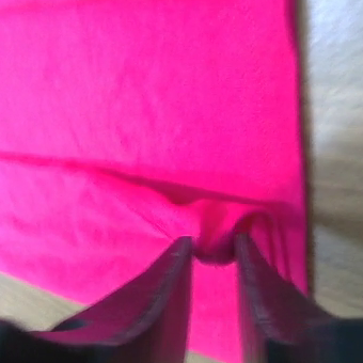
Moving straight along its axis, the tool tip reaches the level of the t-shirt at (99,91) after 3.2 in.
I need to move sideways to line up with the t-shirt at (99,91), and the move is 2.1 in left.
